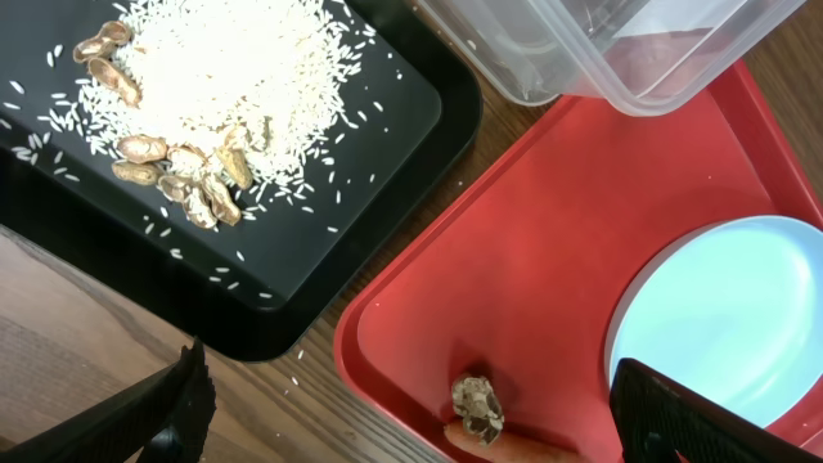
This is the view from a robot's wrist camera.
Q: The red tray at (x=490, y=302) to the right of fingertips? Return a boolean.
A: true
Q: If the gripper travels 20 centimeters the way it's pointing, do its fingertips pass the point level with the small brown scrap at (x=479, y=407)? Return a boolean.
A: true
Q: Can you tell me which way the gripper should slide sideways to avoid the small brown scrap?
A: left
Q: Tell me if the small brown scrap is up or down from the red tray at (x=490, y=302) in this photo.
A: down
